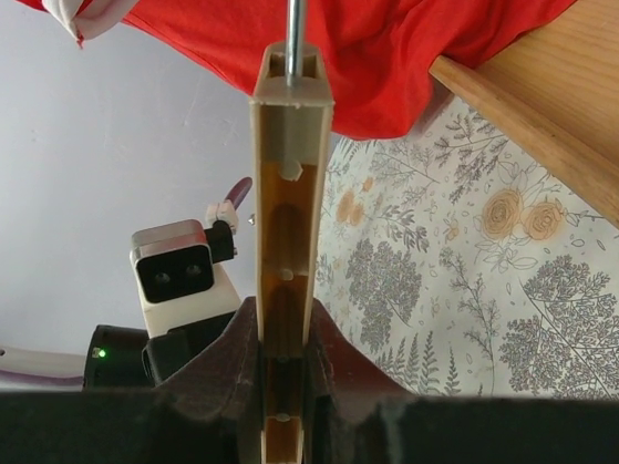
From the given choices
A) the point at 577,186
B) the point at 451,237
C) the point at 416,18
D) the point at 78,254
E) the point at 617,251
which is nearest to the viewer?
the point at 577,186

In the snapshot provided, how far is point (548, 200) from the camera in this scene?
1.076 ft

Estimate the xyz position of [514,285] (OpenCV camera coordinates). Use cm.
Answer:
(14.0, 3.7, 33.3)

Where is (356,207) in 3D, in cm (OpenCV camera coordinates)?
(5.6, -3.0, 59.7)

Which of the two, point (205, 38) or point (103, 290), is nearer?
point (205, 38)

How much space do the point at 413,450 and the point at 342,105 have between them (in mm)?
480

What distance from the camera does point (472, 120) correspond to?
42.9cm

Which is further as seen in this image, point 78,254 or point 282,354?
point 78,254

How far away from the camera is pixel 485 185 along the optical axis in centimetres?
38.9

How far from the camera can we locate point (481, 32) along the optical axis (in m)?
0.408

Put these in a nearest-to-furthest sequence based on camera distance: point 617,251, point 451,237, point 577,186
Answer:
point 577,186, point 617,251, point 451,237

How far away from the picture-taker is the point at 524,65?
378mm

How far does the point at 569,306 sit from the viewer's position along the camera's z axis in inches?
11.44

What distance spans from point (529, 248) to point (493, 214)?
50mm

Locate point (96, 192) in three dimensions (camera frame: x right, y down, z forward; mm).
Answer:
(-316, -59, 700)

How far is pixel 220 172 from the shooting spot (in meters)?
0.729

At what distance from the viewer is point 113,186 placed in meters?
0.702

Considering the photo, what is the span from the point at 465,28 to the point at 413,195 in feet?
0.512

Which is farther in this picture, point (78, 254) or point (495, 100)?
point (78, 254)

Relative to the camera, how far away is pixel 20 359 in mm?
383

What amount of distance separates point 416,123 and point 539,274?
0.807ft

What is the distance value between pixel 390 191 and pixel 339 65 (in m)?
0.145
